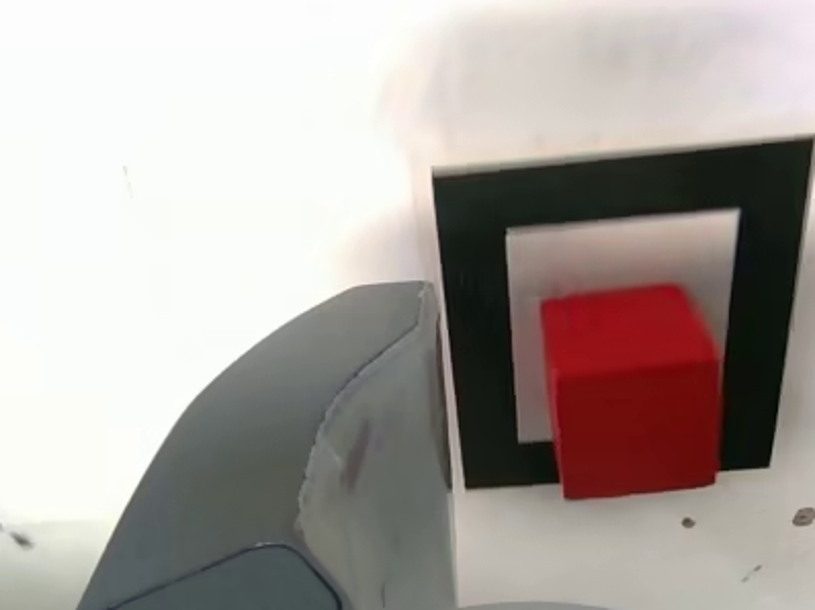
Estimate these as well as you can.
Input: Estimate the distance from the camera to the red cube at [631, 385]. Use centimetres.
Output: I'd estimate 19.3 centimeters.
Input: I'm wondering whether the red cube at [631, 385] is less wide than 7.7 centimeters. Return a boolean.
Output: True
